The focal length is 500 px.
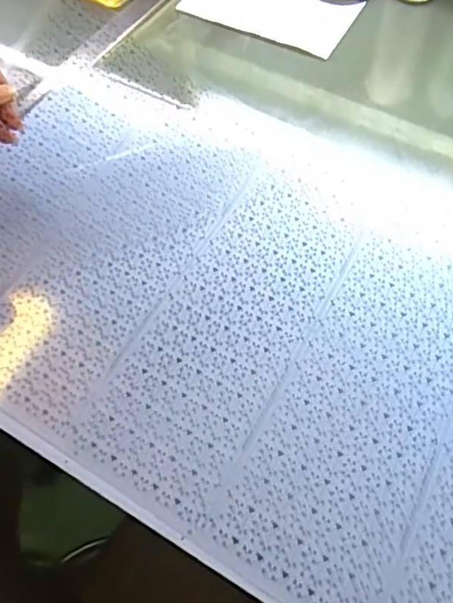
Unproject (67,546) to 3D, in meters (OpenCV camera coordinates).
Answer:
(-0.159, 0.244, 0.560)

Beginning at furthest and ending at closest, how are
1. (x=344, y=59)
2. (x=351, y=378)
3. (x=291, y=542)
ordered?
(x=344, y=59) → (x=351, y=378) → (x=291, y=542)

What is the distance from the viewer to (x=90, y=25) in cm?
46.7

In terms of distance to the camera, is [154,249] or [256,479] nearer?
[256,479]

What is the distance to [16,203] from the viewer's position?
467mm

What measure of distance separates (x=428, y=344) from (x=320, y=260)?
0.373 feet

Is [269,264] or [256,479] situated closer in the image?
[256,479]

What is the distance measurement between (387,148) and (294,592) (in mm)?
393

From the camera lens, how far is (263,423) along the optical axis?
0.39m

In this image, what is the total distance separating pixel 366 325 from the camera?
41.1 cm

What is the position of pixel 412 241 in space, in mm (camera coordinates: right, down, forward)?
(169, -54, 438)

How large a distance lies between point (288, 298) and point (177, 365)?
10.6cm

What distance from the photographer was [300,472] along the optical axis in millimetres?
371

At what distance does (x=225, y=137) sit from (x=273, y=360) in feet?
0.74

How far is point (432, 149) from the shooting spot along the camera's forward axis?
0.49 meters

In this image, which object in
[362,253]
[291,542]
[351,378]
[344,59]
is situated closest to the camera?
[291,542]

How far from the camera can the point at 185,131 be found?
1.577 feet

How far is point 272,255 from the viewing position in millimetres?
445

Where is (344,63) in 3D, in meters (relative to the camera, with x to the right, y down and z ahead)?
(0.134, -0.270, 0.529)

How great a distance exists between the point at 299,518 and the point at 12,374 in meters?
0.24

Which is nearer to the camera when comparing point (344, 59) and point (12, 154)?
point (12, 154)

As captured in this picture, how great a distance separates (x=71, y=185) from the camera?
0.47 meters

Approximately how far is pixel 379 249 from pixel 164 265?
193 mm
